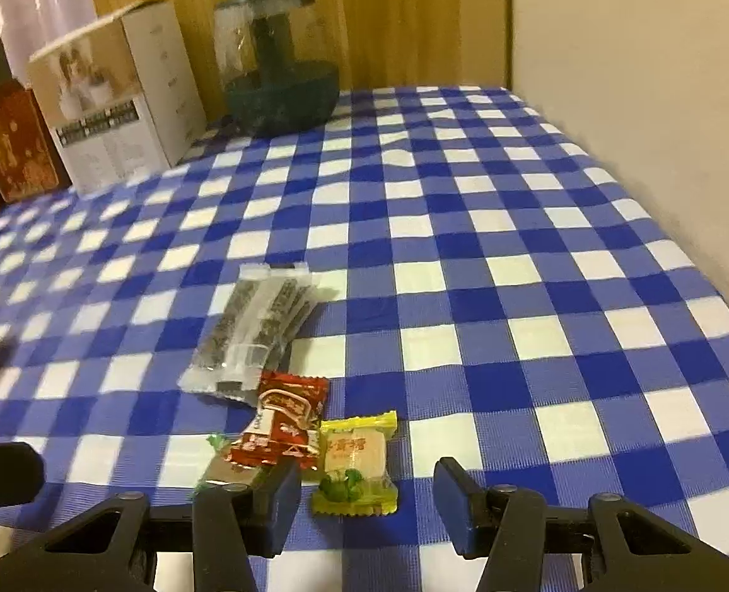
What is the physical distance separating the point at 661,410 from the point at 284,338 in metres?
0.180

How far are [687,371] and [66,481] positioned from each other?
1.014ft

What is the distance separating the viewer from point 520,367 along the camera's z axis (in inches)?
8.17

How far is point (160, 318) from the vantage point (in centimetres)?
26.8

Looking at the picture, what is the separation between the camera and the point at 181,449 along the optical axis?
0.631ft

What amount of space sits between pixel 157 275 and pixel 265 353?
0.146 m

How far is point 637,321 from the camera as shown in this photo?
0.220 metres

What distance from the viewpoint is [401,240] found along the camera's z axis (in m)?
0.299

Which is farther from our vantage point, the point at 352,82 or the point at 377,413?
the point at 352,82

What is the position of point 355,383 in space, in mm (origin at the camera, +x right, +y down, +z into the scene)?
(-4, 40, 212)

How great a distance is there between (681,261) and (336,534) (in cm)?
25.7

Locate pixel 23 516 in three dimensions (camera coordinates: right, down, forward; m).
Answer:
(-0.168, 0.101, 0.165)

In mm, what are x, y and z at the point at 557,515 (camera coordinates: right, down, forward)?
(38, 42, 80)

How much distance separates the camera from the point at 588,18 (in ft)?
1.090

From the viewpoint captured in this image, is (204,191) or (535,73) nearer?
(204,191)

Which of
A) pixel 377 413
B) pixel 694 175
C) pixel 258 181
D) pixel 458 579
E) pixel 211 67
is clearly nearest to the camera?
pixel 458 579

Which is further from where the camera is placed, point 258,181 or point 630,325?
point 258,181

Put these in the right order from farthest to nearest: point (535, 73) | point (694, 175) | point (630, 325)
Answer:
point (535, 73) > point (694, 175) > point (630, 325)

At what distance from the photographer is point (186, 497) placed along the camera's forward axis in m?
0.173

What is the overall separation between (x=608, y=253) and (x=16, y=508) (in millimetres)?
366

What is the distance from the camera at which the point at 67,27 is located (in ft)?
3.563

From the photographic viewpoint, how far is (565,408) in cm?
18.6
